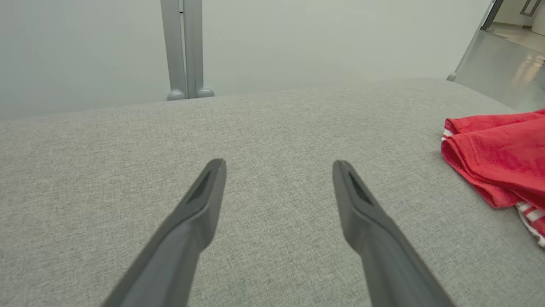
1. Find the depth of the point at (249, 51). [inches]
25.1 inches
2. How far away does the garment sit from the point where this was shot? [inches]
9.3 inches
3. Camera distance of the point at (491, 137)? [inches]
10.3 inches
